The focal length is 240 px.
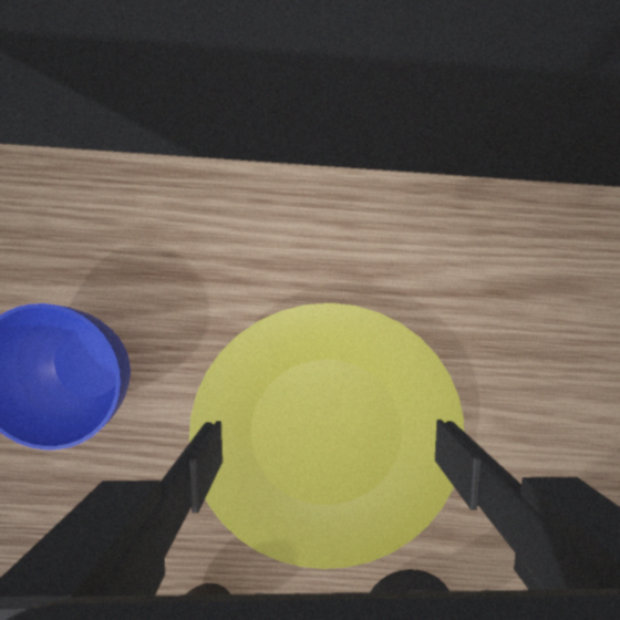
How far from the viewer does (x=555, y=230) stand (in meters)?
0.219

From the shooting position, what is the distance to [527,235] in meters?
0.219

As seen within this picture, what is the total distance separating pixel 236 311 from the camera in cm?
22.3

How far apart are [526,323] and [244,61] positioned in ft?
1.845

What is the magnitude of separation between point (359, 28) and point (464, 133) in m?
0.342

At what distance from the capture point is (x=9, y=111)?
79.6 cm

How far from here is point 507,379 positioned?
227 mm

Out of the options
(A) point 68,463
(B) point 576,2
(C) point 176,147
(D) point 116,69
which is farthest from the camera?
(C) point 176,147

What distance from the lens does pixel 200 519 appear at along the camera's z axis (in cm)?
23.6

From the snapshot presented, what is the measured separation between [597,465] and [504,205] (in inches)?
10.32

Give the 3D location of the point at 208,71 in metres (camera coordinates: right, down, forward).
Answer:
(-0.180, -0.424, 0.435)

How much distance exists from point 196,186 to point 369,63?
0.400m

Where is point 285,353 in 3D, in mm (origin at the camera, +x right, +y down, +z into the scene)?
(-22, 39, 216)

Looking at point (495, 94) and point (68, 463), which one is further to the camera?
point (495, 94)

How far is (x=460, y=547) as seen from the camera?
0.781 feet

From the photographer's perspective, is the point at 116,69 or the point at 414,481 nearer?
the point at 414,481

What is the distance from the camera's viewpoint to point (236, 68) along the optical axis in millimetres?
424

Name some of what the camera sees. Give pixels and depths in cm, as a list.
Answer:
- plate (327, 435): 22.6 cm
- bowl (59, 375): 22.2 cm
